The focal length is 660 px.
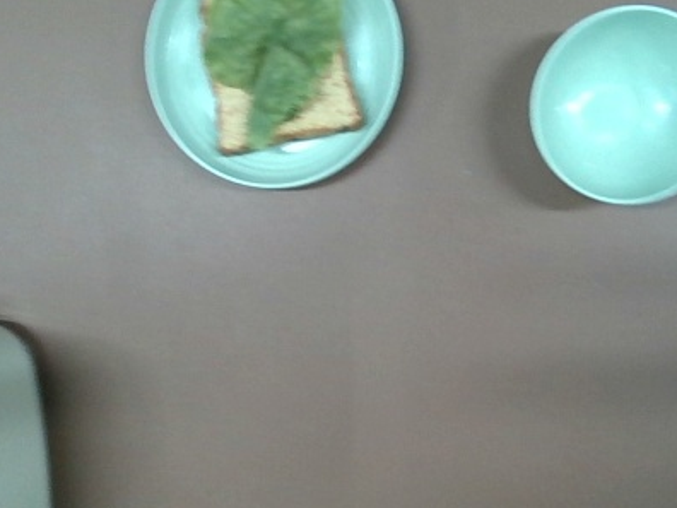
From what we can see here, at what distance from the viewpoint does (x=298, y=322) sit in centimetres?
55.7

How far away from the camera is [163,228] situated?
1.862 ft

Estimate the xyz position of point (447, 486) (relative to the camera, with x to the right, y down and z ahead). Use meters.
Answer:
(0.092, 0.198, 0.547)

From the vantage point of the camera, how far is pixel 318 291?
21.78 inches

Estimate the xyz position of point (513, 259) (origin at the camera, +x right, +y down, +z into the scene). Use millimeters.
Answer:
(141, 5, 532)

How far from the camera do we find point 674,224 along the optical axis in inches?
20.25

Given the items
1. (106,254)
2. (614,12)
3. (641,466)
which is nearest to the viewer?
(614,12)

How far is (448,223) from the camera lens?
0.537 m

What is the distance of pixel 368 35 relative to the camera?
52.8 centimetres

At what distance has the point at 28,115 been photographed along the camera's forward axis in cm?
57.7

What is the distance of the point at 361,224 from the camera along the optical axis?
546mm

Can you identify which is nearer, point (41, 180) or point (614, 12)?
point (614, 12)

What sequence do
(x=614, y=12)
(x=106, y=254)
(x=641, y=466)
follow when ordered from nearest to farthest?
1. (x=614, y=12)
2. (x=641, y=466)
3. (x=106, y=254)

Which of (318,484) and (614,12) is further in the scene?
(318,484)

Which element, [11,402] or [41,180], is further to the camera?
[41,180]

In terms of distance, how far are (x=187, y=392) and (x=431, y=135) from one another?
300 millimetres

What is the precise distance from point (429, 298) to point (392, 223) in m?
0.069

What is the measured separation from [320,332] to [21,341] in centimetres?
25.9

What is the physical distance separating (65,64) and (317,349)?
0.318 meters

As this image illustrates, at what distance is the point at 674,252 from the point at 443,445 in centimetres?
24.2

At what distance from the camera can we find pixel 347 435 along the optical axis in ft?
1.823

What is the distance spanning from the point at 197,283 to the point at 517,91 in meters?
0.303

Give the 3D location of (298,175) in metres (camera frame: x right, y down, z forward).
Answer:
(-0.032, -0.062, 0.536)
